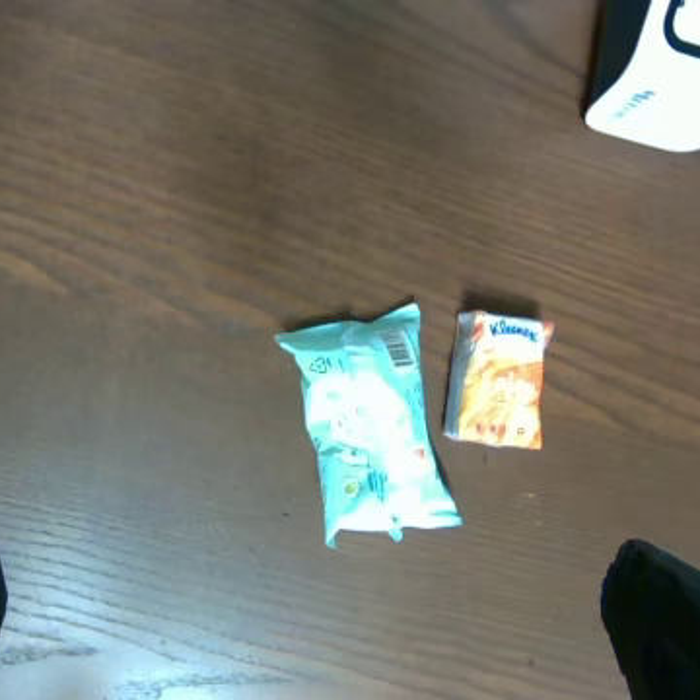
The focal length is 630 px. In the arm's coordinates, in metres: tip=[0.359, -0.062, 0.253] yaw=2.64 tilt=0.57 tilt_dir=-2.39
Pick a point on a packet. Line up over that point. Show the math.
Packet: pixel (358, 358)
Going straight down, the gripper lands at: (204, 450)
Offset right in the picture: about 0.078 m
Offset up in the picture: about 0.051 m
Picture right, in the arm's axes = (cos(yaw), sin(yaw)) = (cos(2.64), sin(2.64)) = (-0.877, 0.481)
Picture up, in the arm's axes = (-sin(yaw), cos(yaw)) = (-0.481, -0.877)
Move = offset right * picture right + offset up * picture up = 0.078 * (-0.877, 0.481) + 0.051 * (-0.481, -0.877) = (-0.093, -0.007) m
Target = tip + move = (0.359, -0.062) + (-0.093, -0.007) = (0.266, -0.069) m
Length of the move = sqrt((-0.093)^2 + (-0.007)^2) = 0.093 m
Lined up before the move (within 0.02 m)? 0.093 >= 0.02, so no
